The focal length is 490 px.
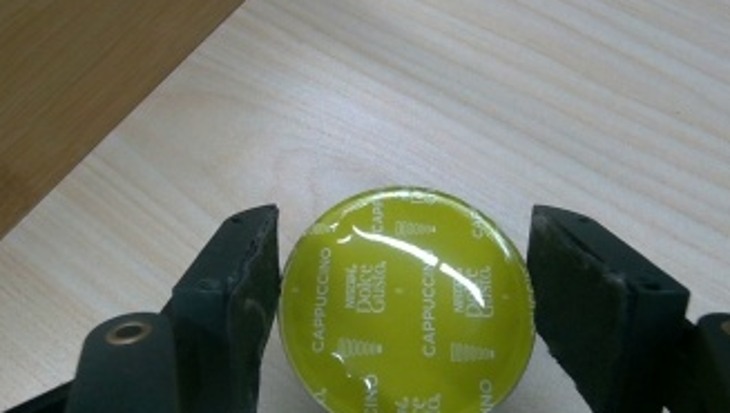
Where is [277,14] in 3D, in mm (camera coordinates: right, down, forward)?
(-32, -71, 179)

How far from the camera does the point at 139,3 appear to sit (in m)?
0.14

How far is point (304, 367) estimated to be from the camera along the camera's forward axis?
83 millimetres

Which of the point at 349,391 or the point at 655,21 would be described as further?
the point at 655,21

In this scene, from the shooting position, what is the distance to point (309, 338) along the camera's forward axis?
0.275 ft

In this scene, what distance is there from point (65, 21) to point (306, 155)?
0.242ft

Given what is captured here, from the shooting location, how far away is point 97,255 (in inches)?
5.53

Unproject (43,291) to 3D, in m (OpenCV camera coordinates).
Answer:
(-0.091, 0.024, 0.136)

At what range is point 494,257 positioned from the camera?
87 millimetres

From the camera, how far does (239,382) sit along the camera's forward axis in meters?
0.07

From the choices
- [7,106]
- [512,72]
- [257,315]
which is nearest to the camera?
[257,315]

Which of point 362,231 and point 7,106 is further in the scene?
point 7,106

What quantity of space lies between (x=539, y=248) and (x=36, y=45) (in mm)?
128

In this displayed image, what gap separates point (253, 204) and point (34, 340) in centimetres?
6.9

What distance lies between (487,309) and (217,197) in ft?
0.31

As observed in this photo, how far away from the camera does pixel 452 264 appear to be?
0.285 feet

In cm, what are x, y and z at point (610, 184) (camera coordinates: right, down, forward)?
(7.7, -0.7, 15.2)

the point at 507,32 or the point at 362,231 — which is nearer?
the point at 362,231

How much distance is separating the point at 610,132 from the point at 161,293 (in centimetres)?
14.9

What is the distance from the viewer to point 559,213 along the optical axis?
0.292 feet

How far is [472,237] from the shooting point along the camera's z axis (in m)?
0.09

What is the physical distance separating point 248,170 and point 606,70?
0.422ft

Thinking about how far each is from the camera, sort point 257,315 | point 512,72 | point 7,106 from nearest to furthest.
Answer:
point 257,315, point 7,106, point 512,72
